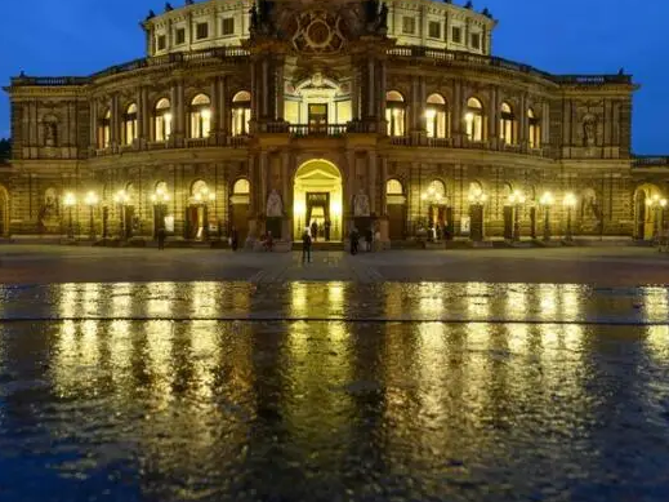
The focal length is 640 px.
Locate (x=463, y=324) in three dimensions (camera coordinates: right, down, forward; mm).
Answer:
(2963, 1678, 14902)

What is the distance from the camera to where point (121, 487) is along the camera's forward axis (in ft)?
18.7

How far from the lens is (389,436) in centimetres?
714

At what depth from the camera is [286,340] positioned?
1283cm

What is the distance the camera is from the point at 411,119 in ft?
164

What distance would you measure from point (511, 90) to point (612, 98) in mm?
11492

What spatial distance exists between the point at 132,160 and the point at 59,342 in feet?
148

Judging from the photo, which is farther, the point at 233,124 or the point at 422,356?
the point at 233,124

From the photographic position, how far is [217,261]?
3474 centimetres

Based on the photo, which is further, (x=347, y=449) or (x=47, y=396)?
(x=47, y=396)

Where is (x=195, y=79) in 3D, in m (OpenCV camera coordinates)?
(-11.37, -14.02, 51.39)

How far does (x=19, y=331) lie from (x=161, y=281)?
10.8 m

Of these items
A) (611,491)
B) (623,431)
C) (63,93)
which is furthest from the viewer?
(63,93)

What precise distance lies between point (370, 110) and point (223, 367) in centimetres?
3708

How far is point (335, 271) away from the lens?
28193 mm

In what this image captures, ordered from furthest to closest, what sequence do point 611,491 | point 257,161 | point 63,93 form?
point 63,93 > point 257,161 > point 611,491

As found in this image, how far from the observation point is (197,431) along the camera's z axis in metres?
7.24

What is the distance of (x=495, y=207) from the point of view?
53.8 m

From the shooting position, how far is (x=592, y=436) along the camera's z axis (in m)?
7.17

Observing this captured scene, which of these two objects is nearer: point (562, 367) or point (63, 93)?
point (562, 367)

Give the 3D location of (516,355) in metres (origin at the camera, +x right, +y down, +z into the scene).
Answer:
(3.20, 1.83, 11.47)

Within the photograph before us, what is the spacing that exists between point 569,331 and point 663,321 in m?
2.79

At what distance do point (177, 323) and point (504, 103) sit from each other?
1808 inches
